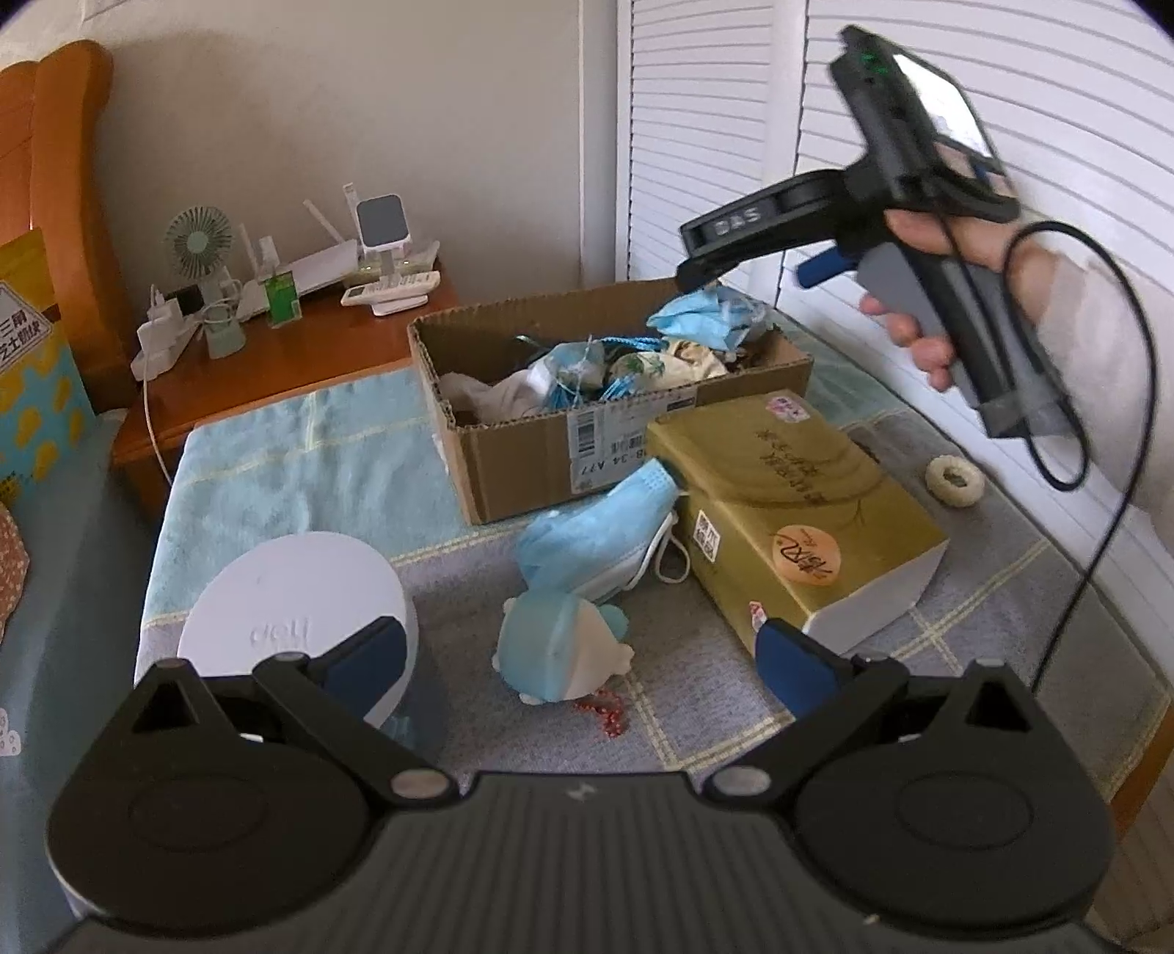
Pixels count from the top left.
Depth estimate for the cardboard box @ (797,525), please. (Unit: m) 0.214 metres
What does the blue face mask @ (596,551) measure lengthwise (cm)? 7.5 centimetres
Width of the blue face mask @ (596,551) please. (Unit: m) 0.042 metres
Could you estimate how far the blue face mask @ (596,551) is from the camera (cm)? 24.3 centimetres
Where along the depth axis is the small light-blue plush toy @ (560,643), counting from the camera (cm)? 20.3 centimetres
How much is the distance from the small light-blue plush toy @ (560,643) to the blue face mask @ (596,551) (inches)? 2.1 inches
